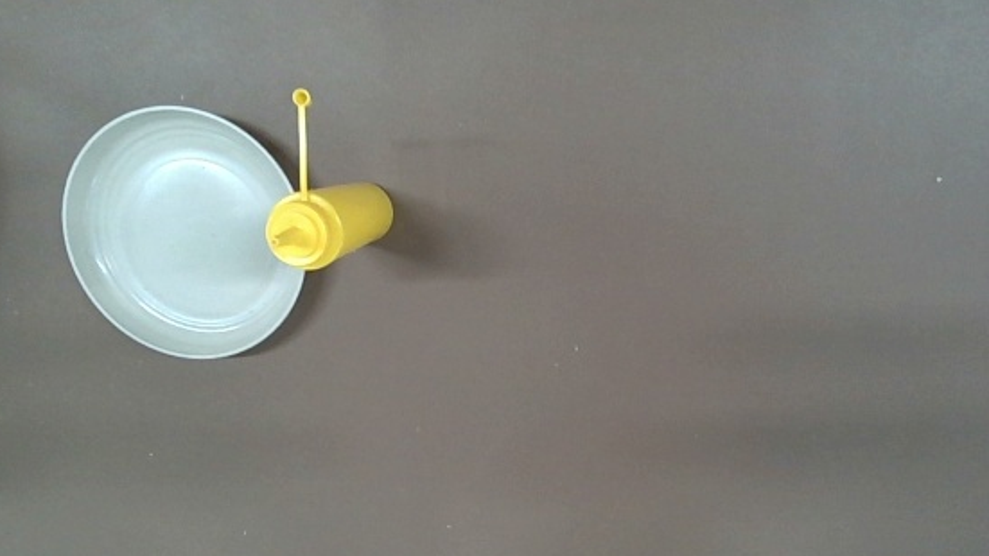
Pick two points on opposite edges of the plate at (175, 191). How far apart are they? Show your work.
Actual size ~ 19.8 cm
Edges: (164, 106), (196, 357)
Size in pixels = sqrt((196 - 164)**2 + (357 - 106)**2) = 253 px
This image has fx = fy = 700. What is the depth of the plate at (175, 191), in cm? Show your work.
Distance = focal length * actual size / size in pixels = 700 * 19.8 / 253 = 54.8 cm
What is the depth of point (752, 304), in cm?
55.4
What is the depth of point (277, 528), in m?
0.642
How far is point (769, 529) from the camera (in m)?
0.608
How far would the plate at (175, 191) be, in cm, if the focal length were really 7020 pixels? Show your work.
Distance = focal length * actual size / size in pixels = 7020 * 19.8 / 253 = 549.4 cm
